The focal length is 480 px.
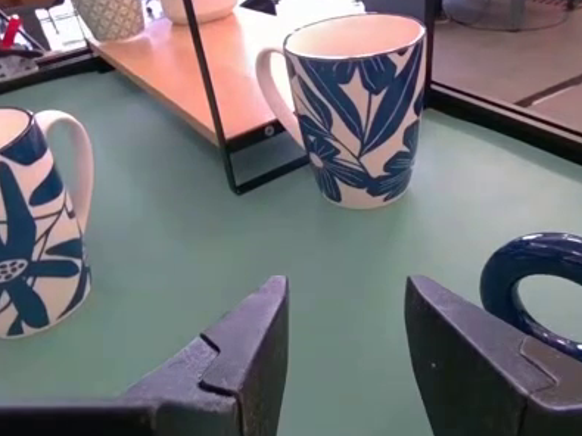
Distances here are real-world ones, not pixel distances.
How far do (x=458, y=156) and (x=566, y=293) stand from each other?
0.155 meters

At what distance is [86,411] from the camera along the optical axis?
0.115ft

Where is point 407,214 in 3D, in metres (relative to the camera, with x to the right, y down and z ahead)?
(0.078, -0.002, 0.319)

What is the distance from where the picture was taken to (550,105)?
229.0cm

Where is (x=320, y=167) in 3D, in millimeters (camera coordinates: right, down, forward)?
(20, -33, 316)

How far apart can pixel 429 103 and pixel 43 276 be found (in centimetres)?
34.9

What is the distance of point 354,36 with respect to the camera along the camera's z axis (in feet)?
1.009

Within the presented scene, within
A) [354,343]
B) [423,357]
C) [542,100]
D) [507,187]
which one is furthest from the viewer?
[542,100]

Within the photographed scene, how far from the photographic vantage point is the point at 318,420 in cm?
20.8

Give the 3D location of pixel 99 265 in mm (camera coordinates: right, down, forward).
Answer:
(-125, 32, 320)

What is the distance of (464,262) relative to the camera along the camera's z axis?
0.900ft

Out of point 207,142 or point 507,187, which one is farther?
point 207,142

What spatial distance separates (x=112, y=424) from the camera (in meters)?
0.034

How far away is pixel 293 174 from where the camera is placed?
15.00 inches

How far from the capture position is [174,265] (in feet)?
1.013

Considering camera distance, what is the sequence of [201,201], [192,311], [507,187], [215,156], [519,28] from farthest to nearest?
[519,28]
[215,156]
[201,201]
[507,187]
[192,311]

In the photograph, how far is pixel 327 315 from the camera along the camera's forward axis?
25.6 centimetres

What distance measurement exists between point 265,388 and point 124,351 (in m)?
0.206

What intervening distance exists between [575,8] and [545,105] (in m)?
1.542

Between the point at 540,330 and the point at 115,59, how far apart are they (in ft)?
1.693

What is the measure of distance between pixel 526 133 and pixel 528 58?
2.772 metres

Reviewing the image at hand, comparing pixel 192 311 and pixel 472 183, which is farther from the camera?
pixel 472 183

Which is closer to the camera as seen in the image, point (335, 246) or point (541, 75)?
point (335, 246)
